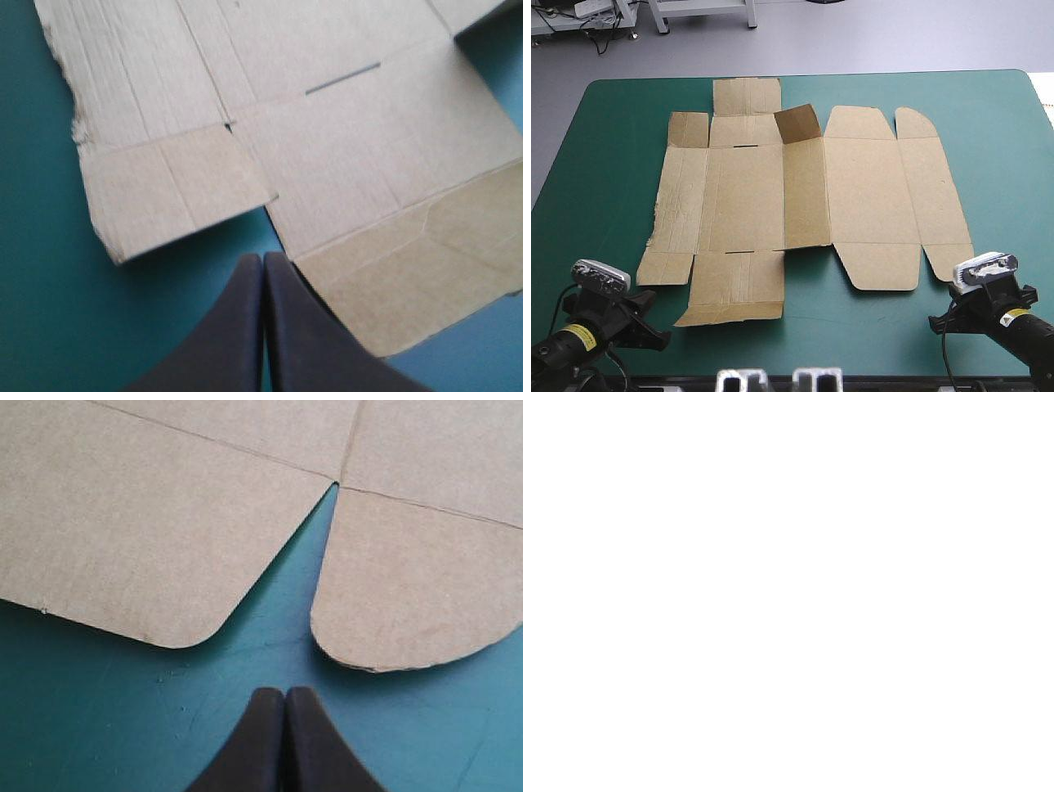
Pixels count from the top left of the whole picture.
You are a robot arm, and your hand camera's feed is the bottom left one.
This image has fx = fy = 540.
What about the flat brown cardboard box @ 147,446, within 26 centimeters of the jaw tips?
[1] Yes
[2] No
1
